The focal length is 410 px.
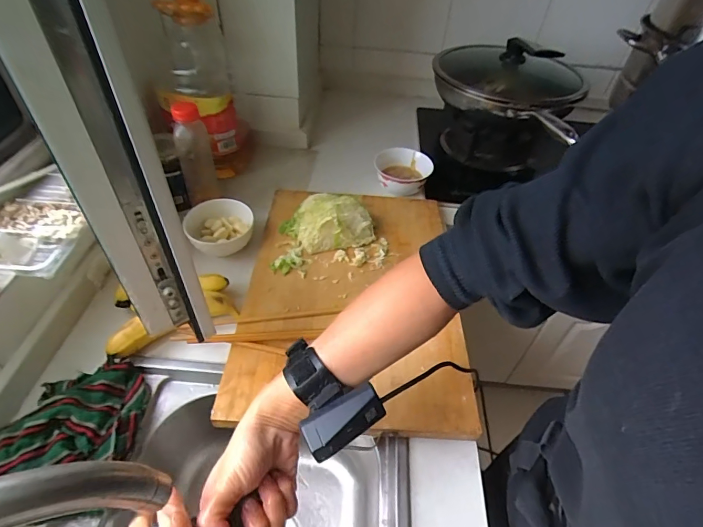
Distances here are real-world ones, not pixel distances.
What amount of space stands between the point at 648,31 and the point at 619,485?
3.212 ft

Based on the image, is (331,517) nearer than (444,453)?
No

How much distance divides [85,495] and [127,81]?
29.03 inches

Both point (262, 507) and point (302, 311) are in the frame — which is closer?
point (262, 507)

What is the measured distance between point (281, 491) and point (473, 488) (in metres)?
0.27

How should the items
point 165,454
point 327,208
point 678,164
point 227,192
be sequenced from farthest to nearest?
point 227,192 → point 327,208 → point 165,454 → point 678,164

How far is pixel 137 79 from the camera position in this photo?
73.5cm

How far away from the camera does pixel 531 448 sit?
17.06 inches

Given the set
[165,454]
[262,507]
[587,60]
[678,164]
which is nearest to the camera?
[678,164]

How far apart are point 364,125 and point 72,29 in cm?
106.5

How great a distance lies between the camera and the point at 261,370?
1.802 feet

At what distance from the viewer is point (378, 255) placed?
71.2cm

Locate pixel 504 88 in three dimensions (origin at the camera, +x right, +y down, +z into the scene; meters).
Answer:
(0.328, -0.376, 0.876)

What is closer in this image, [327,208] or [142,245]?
[142,245]

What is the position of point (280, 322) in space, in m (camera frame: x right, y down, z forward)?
(-0.104, 0.086, 0.600)

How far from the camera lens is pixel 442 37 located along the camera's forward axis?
113.9 cm

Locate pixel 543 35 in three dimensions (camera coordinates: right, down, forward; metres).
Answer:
(0.483, -0.576, 1.030)

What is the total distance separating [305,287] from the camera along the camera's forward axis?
648 millimetres

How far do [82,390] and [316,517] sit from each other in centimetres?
37.2

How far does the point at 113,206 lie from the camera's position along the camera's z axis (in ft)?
1.02

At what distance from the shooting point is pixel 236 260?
0.73 meters

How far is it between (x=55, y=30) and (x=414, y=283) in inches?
11.29

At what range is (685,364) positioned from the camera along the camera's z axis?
0.17 metres
